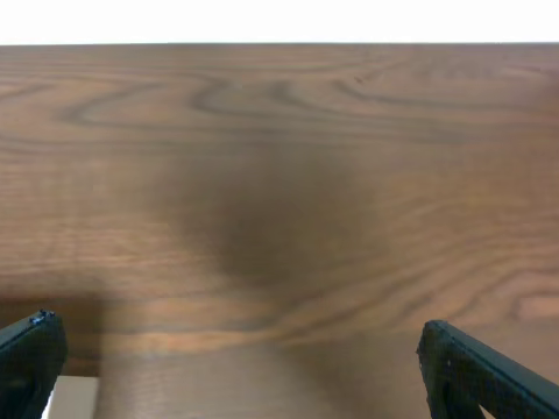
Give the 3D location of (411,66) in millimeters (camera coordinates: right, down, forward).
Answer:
(161, -175, 481)

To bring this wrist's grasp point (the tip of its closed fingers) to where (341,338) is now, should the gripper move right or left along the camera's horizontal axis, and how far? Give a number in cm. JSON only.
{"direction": "right", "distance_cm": 6.2}

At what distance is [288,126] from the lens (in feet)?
1.342

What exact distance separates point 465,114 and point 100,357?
458 millimetres

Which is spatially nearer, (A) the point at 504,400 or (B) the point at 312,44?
(A) the point at 504,400

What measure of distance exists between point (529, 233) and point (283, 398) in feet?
0.973

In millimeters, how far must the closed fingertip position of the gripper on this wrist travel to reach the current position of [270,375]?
229

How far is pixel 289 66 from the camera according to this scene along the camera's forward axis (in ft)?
1.460

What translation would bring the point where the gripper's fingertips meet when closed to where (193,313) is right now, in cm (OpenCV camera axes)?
(-6.1, 5.3, 21.5)

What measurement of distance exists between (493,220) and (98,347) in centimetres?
39.0

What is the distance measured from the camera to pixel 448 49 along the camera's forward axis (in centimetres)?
50.6

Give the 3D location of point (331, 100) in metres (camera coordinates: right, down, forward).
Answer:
(0.057, -0.123, 0.435)

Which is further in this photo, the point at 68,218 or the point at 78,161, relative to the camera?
the point at 78,161

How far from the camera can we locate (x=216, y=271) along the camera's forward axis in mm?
328

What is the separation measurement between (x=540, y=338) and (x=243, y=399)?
0.268 metres

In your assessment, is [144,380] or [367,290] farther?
[367,290]

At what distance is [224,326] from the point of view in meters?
0.311

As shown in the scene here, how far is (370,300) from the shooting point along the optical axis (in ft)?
1.129

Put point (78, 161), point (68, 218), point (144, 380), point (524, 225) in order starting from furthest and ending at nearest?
point (524, 225), point (78, 161), point (68, 218), point (144, 380)

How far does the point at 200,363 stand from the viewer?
29.5 cm

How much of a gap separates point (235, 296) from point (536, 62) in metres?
0.497

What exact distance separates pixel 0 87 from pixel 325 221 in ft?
1.194

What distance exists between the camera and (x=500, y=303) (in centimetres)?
36.6

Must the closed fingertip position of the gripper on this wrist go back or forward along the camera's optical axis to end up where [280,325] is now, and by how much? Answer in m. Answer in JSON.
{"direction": "forward", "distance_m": 0.226}

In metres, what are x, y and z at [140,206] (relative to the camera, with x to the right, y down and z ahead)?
(-0.130, -0.003, 0.340)

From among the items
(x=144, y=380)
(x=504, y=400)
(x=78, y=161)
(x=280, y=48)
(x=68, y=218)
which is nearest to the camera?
(x=504, y=400)

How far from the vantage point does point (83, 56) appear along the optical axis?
0.400 meters
